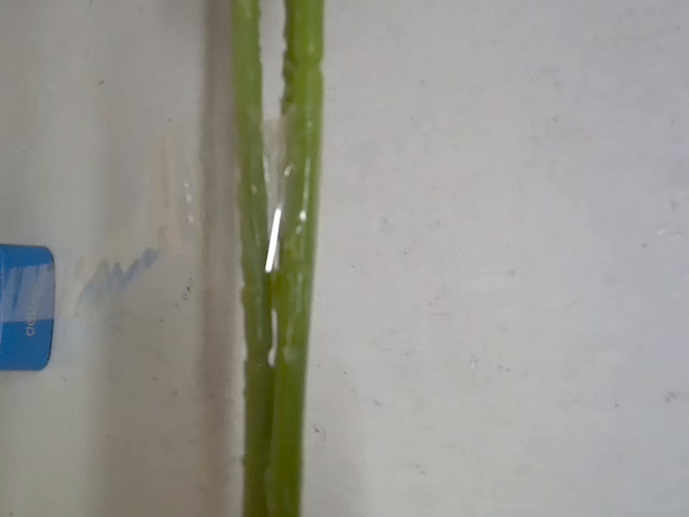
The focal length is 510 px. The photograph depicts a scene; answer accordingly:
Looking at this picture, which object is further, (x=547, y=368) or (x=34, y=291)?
(x=34, y=291)

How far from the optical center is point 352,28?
17.7 cm

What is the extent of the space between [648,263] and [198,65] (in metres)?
0.162

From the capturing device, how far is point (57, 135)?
21.5 centimetres

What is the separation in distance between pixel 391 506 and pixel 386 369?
4.0cm

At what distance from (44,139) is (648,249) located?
234mm

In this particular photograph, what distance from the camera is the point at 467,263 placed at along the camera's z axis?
0.521 feet

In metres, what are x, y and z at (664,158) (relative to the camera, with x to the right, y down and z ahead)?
(0.083, -0.024, 0.148)

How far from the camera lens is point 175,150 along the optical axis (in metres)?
0.195

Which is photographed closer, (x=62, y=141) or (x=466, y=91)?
(x=466, y=91)

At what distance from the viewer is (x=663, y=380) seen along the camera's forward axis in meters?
0.142

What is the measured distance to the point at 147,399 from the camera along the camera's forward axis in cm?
18.8

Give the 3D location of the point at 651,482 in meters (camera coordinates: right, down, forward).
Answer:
(0.078, 0.055, 0.141)

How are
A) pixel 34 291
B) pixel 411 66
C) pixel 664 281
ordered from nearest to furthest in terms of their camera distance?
1. pixel 664 281
2. pixel 411 66
3. pixel 34 291

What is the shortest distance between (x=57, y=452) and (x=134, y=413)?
1.80 inches

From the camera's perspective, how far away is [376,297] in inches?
6.51

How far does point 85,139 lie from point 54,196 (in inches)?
1.11

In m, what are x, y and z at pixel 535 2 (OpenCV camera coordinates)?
(0.054, -0.070, 0.161)

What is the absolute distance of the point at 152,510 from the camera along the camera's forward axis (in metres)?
0.183

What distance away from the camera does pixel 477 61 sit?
164 millimetres

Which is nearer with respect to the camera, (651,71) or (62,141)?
(651,71)

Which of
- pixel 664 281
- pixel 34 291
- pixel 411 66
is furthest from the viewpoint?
pixel 34 291

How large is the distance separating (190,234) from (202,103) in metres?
0.048
